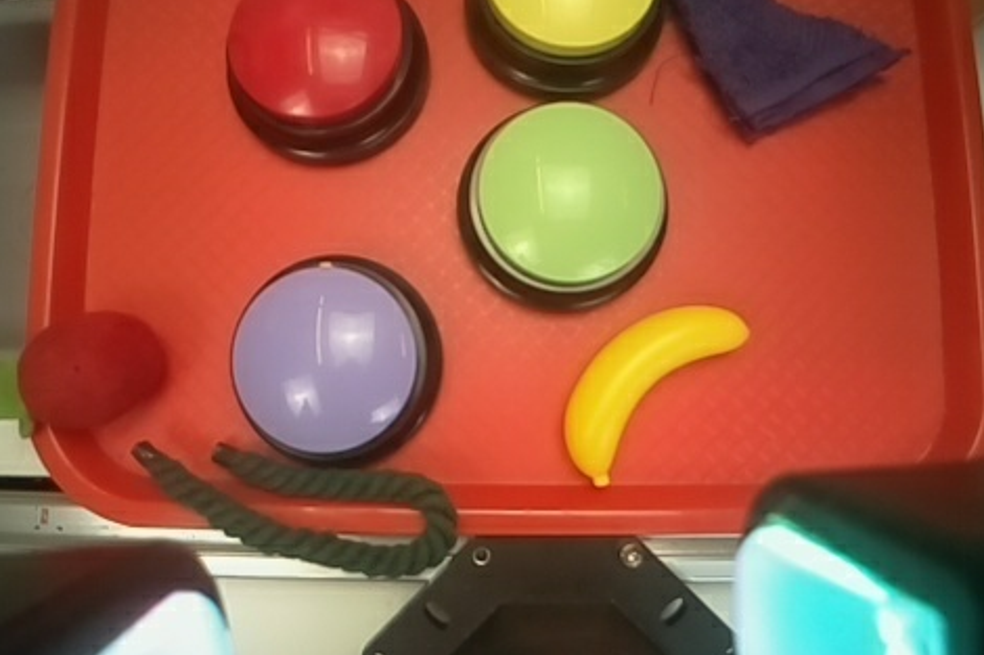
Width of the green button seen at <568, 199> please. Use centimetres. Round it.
8 cm
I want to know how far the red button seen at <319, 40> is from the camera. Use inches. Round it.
11 in
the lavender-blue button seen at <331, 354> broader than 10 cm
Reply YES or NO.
NO
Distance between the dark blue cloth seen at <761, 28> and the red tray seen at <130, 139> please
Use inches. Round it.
11 in
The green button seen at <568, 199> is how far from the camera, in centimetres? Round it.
27 cm
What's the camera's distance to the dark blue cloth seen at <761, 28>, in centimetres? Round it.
29 cm
